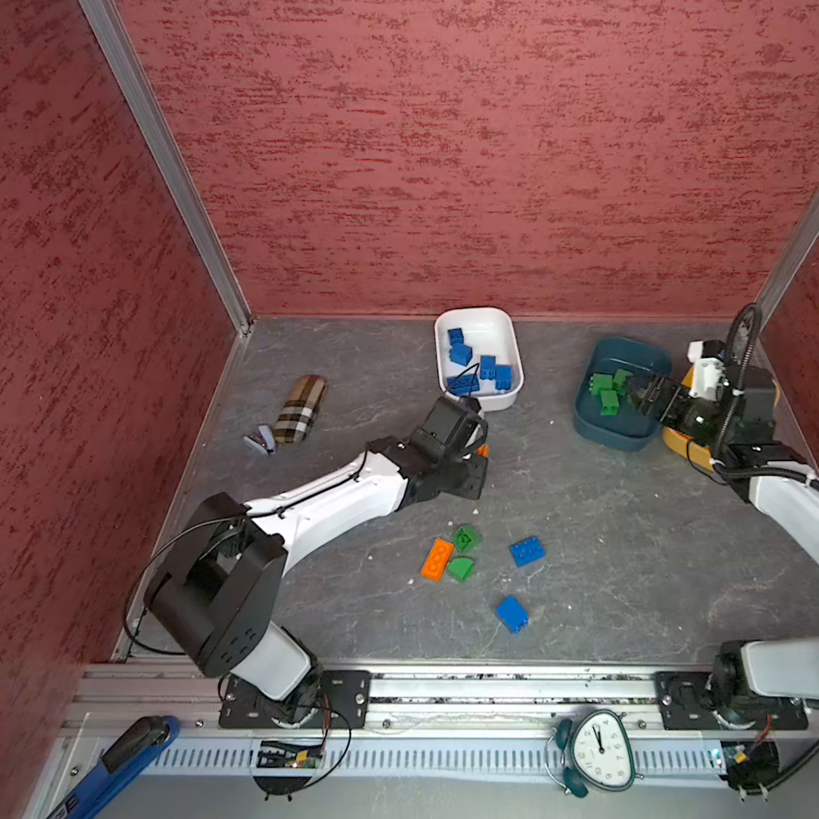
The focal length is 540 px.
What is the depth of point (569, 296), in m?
1.218
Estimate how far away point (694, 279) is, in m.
1.180
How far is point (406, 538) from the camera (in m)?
0.914
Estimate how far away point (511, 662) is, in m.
0.798
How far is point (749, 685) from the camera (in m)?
0.642
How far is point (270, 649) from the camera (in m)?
0.567
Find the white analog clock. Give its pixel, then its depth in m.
(592, 749), 0.691 m
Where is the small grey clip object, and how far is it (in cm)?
(262, 442), 100.9 cm
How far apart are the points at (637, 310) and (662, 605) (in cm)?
66.2
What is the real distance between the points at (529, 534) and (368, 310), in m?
0.651
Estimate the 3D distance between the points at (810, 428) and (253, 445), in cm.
109.5
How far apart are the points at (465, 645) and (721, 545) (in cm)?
45.9
